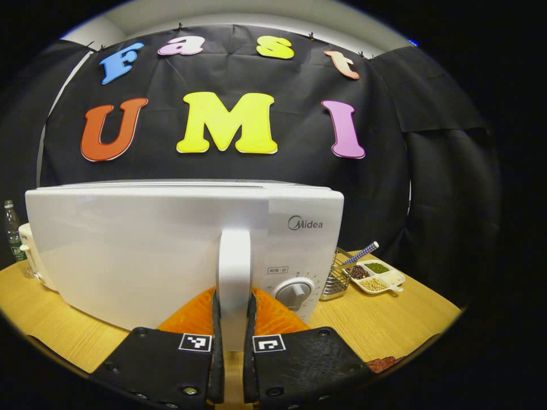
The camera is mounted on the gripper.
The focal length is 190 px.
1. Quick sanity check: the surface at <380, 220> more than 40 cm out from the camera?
Yep.
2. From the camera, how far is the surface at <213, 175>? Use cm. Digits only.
54.1
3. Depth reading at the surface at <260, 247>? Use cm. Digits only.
14.3
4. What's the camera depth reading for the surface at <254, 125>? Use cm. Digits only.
56.4
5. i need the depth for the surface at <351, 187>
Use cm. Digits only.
64.2
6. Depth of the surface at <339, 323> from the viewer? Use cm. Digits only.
23.1
